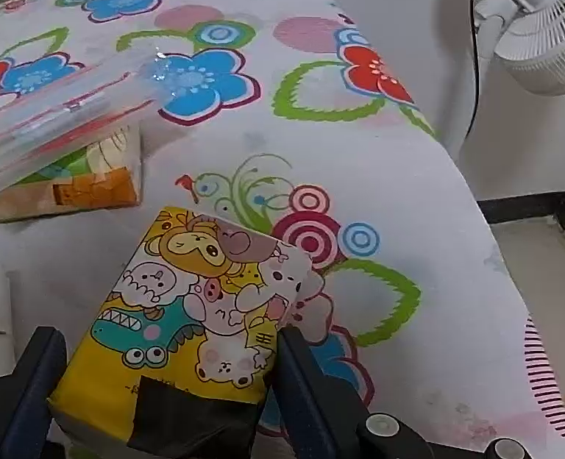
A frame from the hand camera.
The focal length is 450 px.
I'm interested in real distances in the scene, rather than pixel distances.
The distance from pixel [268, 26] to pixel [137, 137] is 16.8 centimetres.
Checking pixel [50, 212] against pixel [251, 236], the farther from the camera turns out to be pixel [50, 212].
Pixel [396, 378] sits 14.2 centimetres from the camera.
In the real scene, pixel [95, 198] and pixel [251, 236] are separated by 8.0 centimetres, point to point.
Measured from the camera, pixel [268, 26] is 30.7 centimetres away.
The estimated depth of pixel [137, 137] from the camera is 19.0 centimetres.
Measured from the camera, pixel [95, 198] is 17.6 centimetres away.
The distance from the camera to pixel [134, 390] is 9.5 centimetres.
